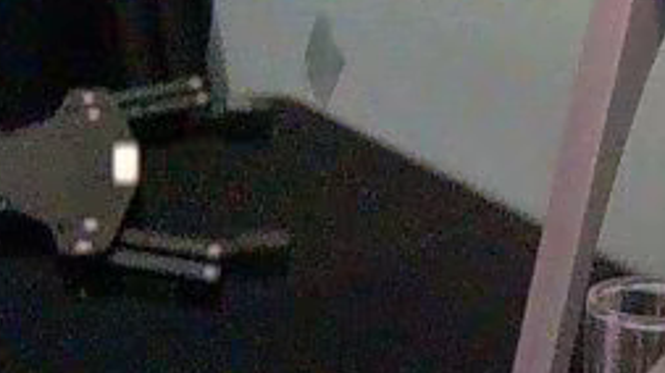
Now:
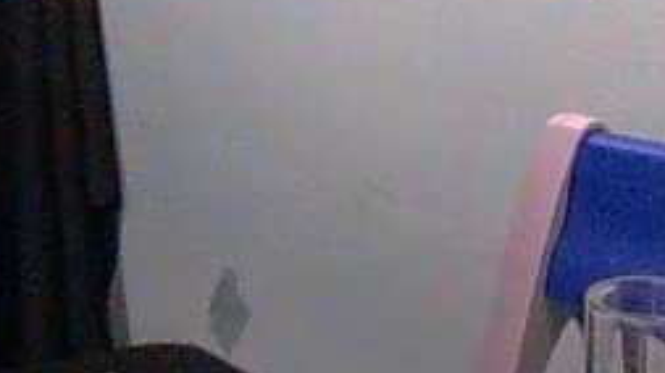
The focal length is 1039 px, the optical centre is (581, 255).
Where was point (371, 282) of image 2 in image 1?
[465, 18]
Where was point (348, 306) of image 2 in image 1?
[440, 45]
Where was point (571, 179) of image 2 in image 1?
out of view
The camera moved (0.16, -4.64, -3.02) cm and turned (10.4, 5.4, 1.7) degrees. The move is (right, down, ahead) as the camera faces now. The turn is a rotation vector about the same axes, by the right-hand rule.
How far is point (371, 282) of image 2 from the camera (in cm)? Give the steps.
Match in image 1: (465, 18)
Lens distortion: small
With the camera's turn undone = (465, 18) rotated by (-10.4, -5.4, -1.7) degrees = (364, 214)
Parallax in y = 214 - 282 = -68 px
Pixels from centre = 214 - 255 = -41 px
Depth = (focal length * move down - pixels from centre * move ahead) / parallax = (1039 * (-4.64) - (-41) * (-3.02)) / (-68) = (-4820.96 - 123.82) / (-68) = -4944.78 / (-68) = 72.7 cm
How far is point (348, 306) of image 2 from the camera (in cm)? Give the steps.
Match in image 1: (440, 45)
Lens distortion: small
With the camera's turn undone = (440, 45) rotated by (-10.4, -5.4, -1.7) degrees = (339, 240)
Parallax in y = 240 - 306 = -66 px
Pixels from centre = 240 - 255 = -15 px
Depth = (focal length * move down - pixels from centre * move ahead) / parallax = (1039 * (-4.64) - (-15) * (-3.02)) / (-66) = (-4820.96 - 45.3) / (-66) = -4866.26 / (-66) = 73.7 cm
